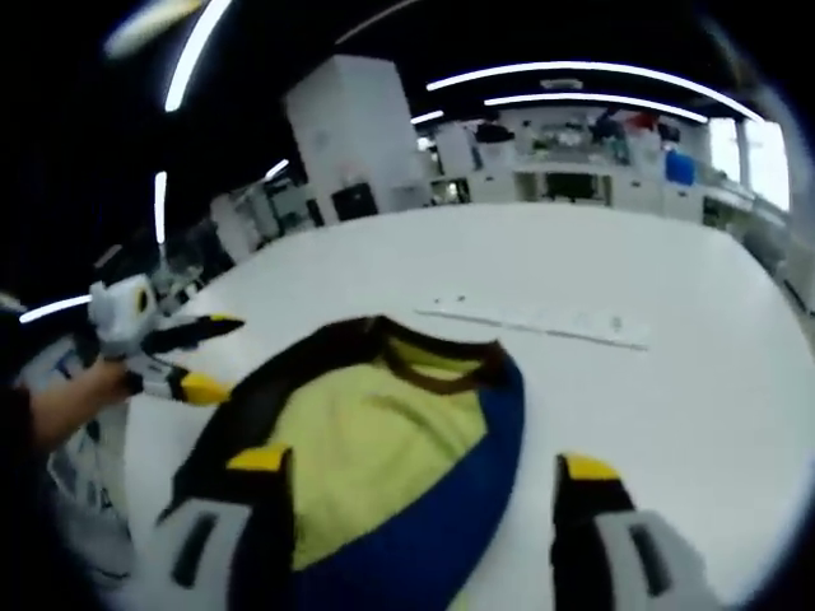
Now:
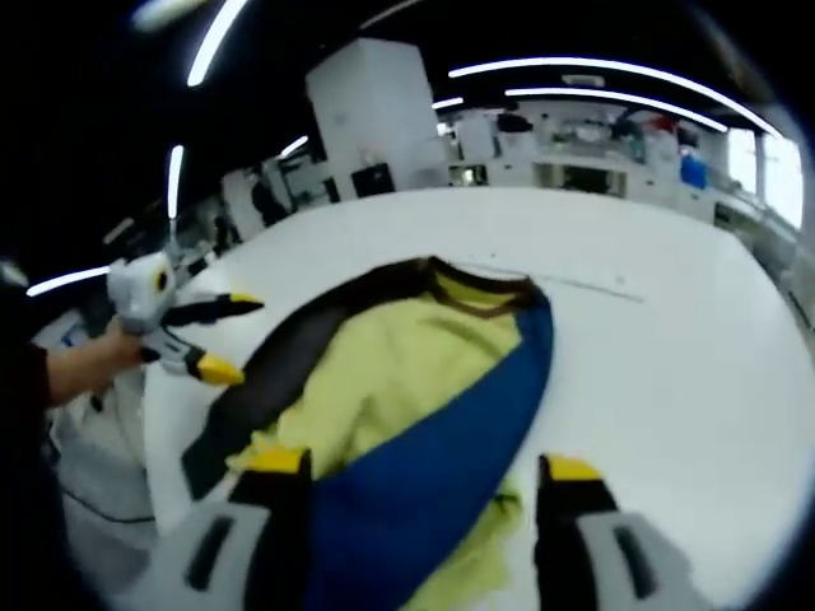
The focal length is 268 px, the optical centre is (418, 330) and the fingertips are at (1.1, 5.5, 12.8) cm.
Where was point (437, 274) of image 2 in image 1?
[388, 336]
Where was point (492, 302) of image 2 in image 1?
[453, 369]
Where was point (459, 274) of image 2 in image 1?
[414, 336]
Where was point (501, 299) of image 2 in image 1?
[463, 368]
